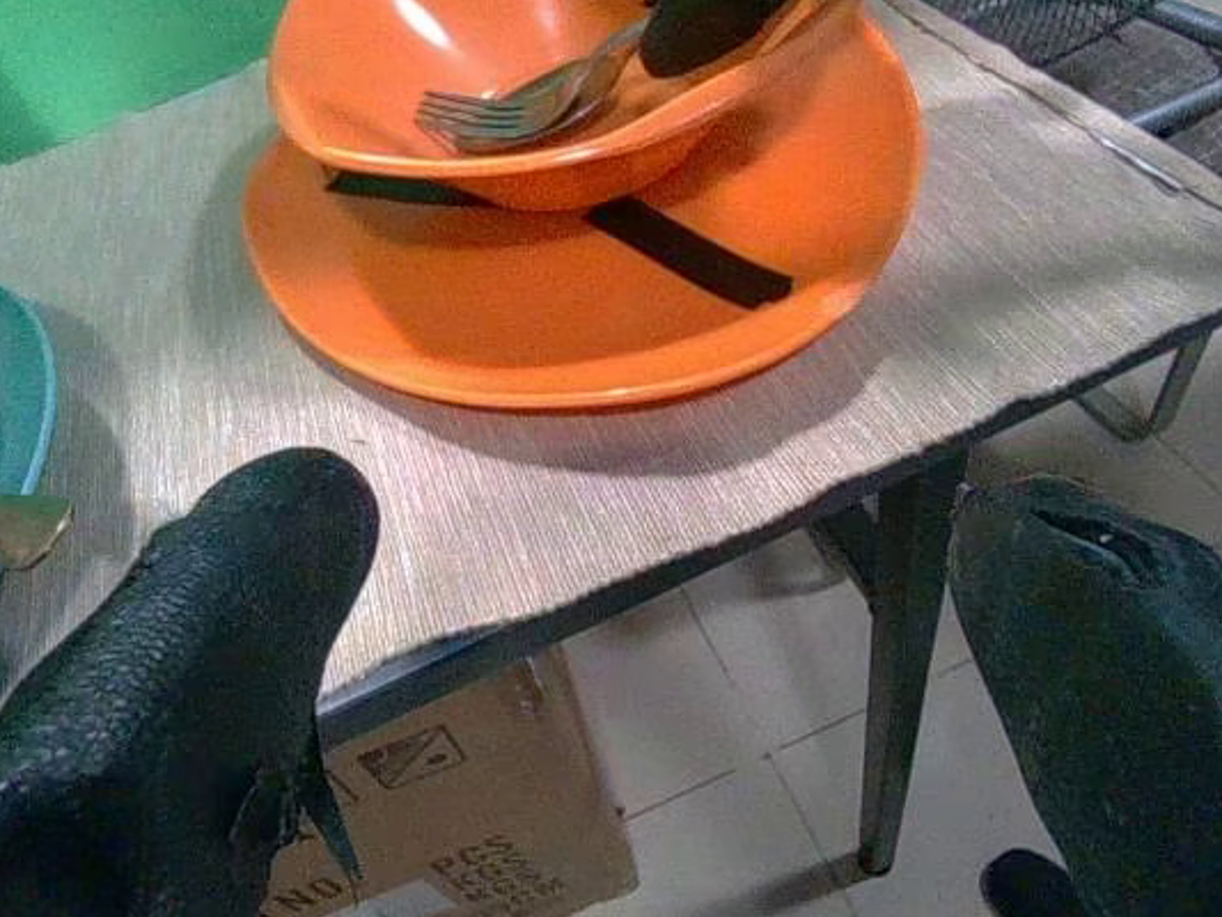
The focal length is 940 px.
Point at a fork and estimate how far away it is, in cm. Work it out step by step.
Position in the image: (482, 124)
Edges: (433, 132), (622, 68)
Span in the image = √((622 - 433)² + (132 - 68)²) = 200 px
Physical span ≈ 6.7 cm
Depth = focal length × physical span / span in the image = 940 × 6.7 / 200 = 31.5 cm
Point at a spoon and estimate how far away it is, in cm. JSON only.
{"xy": [12, 526], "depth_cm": 21.3}
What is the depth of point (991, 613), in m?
0.09
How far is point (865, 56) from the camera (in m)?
0.30
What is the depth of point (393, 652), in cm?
21.5
